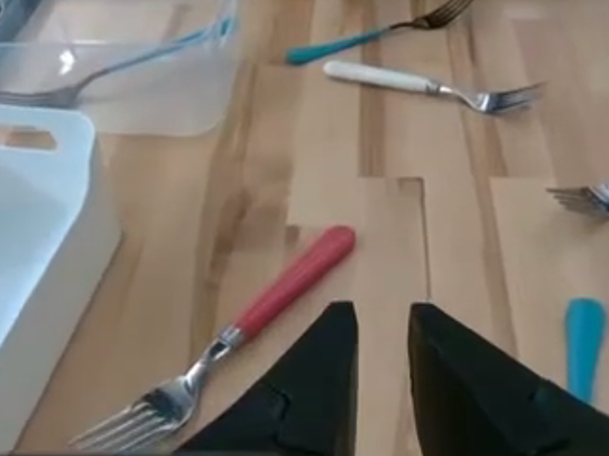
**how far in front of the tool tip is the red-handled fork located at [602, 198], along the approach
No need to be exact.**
roughly 27 centimetres

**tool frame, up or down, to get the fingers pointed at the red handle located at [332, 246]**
down

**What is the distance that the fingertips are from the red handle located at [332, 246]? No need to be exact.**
roughly 26 centimetres

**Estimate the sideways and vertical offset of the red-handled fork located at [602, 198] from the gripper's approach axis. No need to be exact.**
right by 16 centimetres, then down by 6 centimetres

